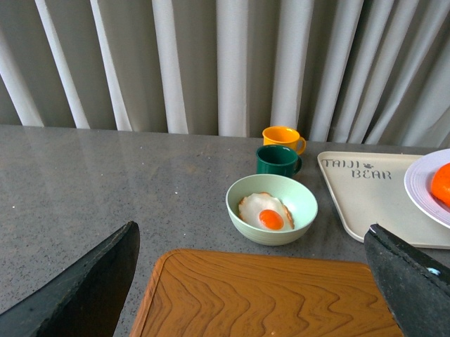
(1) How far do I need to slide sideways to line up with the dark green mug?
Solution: I'd say 77 mm to the right.
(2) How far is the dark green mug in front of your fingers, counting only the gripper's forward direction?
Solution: About 397 mm along the axis.
